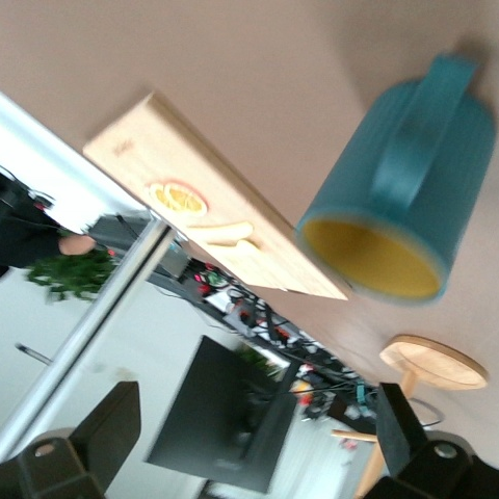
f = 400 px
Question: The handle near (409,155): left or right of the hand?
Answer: Right

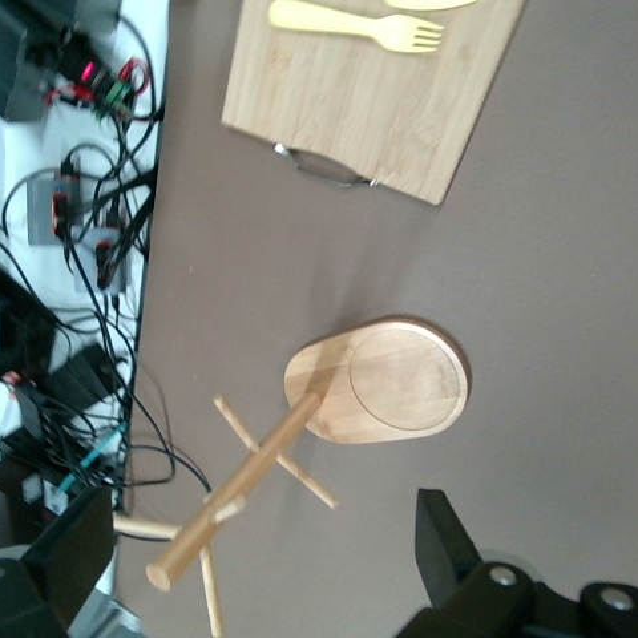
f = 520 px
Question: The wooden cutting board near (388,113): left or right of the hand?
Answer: Right

